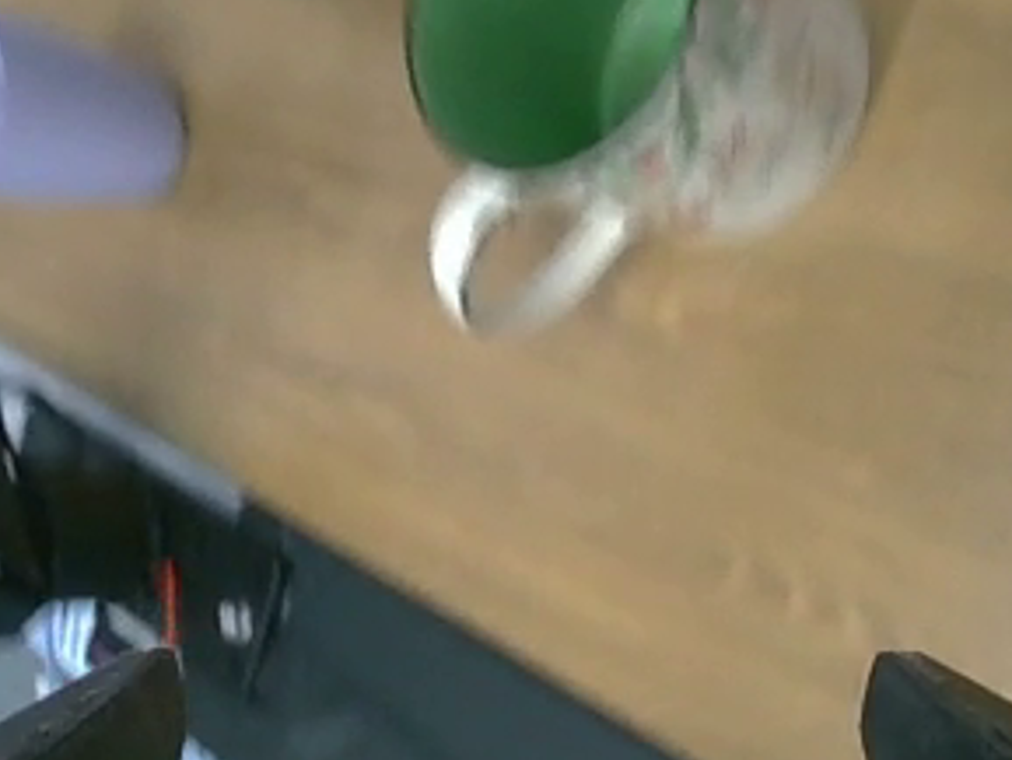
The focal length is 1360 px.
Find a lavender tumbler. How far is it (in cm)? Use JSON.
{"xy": [26, 113], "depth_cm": 55.7}
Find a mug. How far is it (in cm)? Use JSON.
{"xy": [702, 113], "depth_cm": 36.9}
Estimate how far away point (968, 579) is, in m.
0.40
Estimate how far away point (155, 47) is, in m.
0.62
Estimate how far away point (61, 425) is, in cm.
65.3
